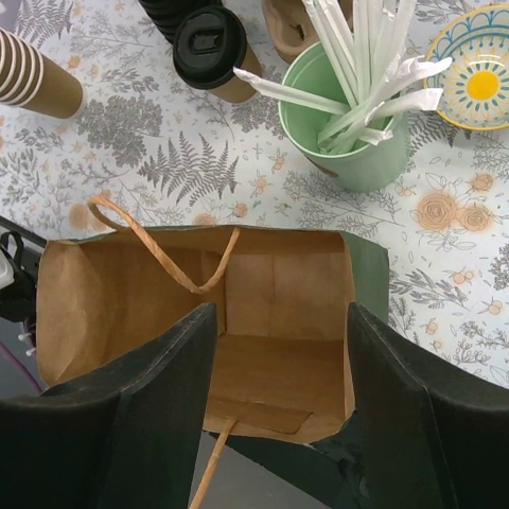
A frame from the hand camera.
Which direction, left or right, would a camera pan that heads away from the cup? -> left
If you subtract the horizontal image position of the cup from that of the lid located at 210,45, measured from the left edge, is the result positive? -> no
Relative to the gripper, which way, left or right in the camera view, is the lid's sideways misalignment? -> left
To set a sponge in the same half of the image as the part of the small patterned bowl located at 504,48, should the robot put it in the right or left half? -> right
